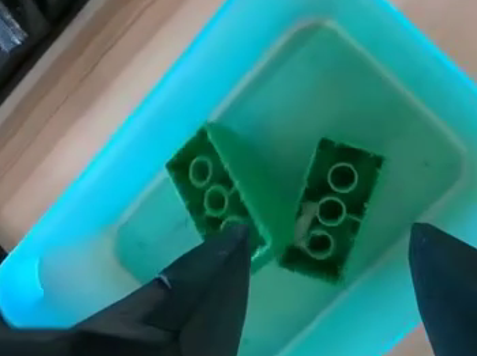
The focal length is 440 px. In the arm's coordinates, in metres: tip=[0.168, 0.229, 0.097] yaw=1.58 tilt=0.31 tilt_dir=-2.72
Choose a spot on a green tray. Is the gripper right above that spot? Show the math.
Green tray: at (473, 136)
Where the gripper would land: (345, 202)
Error right in the image ≈ 0.058 m
Error up in the image ≈ 0.027 m
Image right, in the arm's axes = (cos(yaw), sin(yaw)) = (cos(1.58), sin(1.58)) = (-0.009, 1.000)
Image up, in the arm's axes = (-sin(yaw), cos(yaw)) = (-1.000, -0.009)
Move = error right × image right + error up × image up = 0.058 × (-0.009, 1.000) + 0.027 × (-1.000, -0.009) = (-0.028, 0.058) m
Goal = tip + move = (0.168, 0.229) + (-0.028, 0.058) = (0.140, 0.287) m
Length of the move = √((-0.028)² + 0.058²) = 0.064 m
Lined up (within 0.02 m)? 0.064 ≥ 0.02, so no
